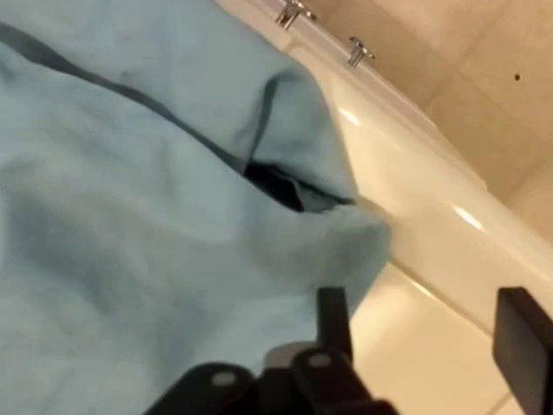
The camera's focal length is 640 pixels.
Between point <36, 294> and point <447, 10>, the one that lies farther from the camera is point <447, 10>.
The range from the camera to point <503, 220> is 254 mm.
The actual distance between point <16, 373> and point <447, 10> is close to 1142 mm.
